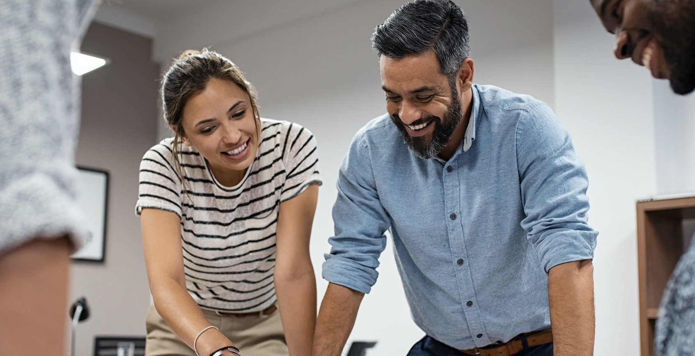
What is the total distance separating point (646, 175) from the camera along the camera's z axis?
2.97 metres

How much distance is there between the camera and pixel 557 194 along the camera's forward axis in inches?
56.9

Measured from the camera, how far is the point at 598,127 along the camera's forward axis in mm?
3151

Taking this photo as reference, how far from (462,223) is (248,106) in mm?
661

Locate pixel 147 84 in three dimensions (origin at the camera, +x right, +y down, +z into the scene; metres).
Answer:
(-1.66, -0.78, 5.41)

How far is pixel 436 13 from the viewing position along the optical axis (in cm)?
161

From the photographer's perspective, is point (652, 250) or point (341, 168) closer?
point (341, 168)

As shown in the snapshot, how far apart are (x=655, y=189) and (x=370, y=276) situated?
1818 millimetres

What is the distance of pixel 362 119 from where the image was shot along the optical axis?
14.0 ft

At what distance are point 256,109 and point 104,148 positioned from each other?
356 centimetres

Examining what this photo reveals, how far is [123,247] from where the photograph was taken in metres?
5.03

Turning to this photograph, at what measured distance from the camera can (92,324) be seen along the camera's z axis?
4.75 metres

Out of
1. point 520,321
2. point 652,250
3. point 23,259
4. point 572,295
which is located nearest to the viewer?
point 23,259

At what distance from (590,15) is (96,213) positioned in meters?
3.67

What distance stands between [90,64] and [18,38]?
4.11 m

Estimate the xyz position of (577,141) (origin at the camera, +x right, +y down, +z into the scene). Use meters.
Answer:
(1.13, -0.18, 3.21)

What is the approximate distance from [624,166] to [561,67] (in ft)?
2.04

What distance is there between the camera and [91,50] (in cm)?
504

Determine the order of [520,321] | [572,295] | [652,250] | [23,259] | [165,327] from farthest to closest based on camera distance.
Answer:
[652,250], [165,327], [520,321], [572,295], [23,259]

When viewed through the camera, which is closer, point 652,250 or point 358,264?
point 358,264

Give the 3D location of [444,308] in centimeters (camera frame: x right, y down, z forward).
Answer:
(25, 34, 169)

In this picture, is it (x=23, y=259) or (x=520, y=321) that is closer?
(x=23, y=259)

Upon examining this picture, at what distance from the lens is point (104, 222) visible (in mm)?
4934
